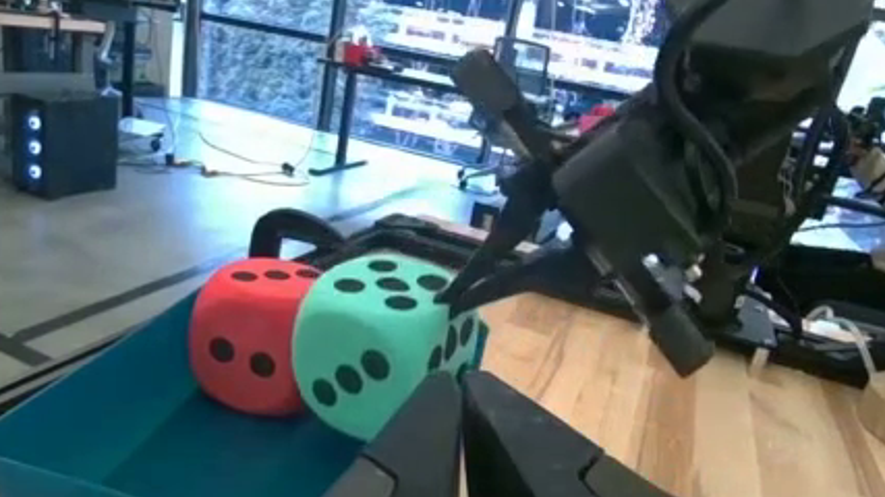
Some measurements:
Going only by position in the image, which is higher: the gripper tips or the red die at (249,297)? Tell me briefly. In the image, the red die at (249,297) appears higher than the gripper tips.
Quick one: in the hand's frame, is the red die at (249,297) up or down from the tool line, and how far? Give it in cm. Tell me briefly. Move 9.0 centimetres down.
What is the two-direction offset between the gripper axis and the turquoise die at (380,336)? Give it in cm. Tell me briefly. You'd move 2.3 centimetres left and 9.1 centimetres down.
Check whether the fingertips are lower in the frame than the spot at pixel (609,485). No.
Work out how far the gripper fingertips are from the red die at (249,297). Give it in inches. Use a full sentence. The Euclidean distance from the gripper fingertips to the red die at (249,297) is 12.1 inches.
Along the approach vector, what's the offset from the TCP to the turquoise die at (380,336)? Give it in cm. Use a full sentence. The along-axis distance from the fingertips to the turquoise die at (380,336) works out to 22.1 centimetres.
